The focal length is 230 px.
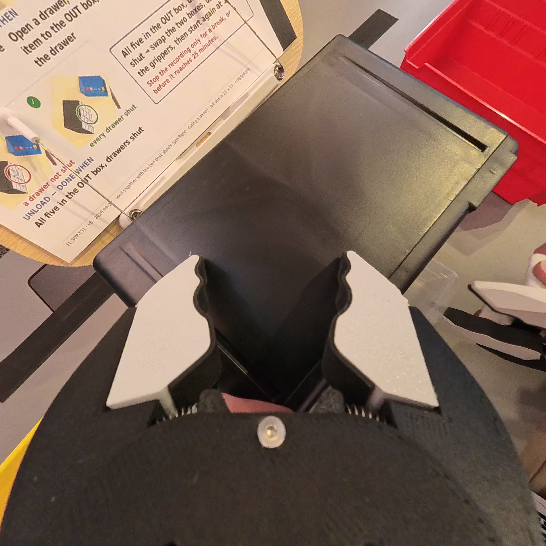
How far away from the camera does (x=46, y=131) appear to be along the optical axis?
162mm

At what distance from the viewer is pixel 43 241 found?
175 mm

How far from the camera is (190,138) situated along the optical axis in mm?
207

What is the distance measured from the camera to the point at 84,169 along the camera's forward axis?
0.177 meters

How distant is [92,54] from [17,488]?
0.799ft

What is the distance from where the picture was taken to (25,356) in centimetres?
33.9

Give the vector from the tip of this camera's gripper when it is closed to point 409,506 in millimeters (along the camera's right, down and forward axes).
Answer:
(23, 51, -103)

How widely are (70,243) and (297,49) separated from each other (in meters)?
0.289

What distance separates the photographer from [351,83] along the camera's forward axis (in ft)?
0.555

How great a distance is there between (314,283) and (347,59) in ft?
0.576

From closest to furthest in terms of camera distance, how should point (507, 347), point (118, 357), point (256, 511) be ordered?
point (256, 511)
point (118, 357)
point (507, 347)

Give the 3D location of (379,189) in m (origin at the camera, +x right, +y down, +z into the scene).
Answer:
(0.070, -0.055, 0.150)

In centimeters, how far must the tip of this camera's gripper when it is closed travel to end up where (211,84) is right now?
17.8

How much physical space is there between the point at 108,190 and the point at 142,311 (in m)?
0.156

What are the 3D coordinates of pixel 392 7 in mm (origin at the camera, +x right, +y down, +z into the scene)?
(244, -544, 469)

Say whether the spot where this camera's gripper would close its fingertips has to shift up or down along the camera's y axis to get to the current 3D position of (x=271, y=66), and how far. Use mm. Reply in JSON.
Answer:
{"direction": "up", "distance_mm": 185}

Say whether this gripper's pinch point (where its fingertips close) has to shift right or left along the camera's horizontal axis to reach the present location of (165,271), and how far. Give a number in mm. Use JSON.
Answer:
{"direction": "left", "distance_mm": 68}

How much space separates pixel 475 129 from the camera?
0.159 meters

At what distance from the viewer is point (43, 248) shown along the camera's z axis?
0.579 ft

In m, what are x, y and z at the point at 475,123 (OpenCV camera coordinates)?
(0.141, -0.104, 0.160)

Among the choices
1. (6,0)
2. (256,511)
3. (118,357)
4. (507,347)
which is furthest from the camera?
(507,347)

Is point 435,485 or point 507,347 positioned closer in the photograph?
point 435,485

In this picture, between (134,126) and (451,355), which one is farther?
(134,126)

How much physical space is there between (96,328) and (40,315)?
0.302 feet

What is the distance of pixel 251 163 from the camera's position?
0.156 m

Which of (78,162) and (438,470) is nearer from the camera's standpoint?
(438,470)

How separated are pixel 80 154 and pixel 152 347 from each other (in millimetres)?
186
